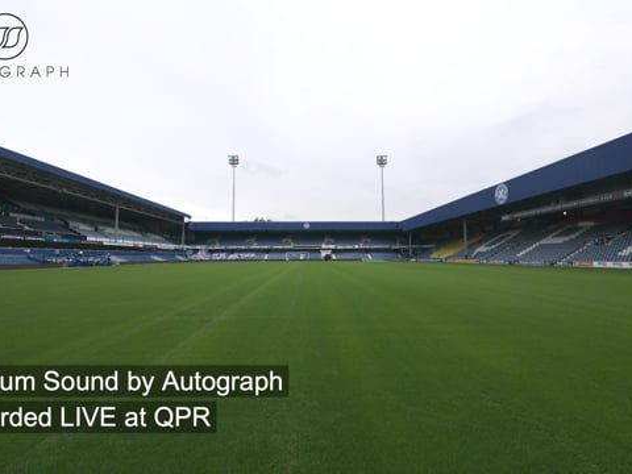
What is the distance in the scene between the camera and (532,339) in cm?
502

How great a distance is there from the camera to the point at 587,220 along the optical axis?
1342 inches

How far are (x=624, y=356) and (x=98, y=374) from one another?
20.1ft

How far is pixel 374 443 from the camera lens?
222 centimetres

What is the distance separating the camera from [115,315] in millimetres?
6853

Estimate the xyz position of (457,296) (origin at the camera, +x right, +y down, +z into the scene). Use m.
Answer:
(4.08, 1.73, 9.71)

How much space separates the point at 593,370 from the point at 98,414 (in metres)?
4.87

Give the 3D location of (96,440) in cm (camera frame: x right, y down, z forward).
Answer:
(-155, 144, 234)

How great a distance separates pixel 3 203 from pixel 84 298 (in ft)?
123

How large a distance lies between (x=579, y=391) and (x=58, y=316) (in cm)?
838

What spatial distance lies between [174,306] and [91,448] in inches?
244

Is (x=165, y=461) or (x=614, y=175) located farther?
(x=614, y=175)

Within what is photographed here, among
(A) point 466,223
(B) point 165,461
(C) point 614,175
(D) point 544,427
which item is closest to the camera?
(B) point 165,461

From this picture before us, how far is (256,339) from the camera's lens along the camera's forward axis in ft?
16.3

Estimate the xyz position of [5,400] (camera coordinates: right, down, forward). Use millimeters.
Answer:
(-2776, 1470, 2958)

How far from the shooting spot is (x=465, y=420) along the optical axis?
99.9 inches

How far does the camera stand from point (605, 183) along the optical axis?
2545 centimetres

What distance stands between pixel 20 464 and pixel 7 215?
1722 inches

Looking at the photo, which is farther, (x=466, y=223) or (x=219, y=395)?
(x=466, y=223)

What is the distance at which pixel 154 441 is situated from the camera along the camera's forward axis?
2.33 metres

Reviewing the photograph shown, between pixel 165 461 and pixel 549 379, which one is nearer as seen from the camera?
pixel 165 461

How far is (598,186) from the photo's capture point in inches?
1040

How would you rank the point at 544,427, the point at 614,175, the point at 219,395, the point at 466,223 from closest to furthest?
the point at 544,427
the point at 219,395
the point at 614,175
the point at 466,223
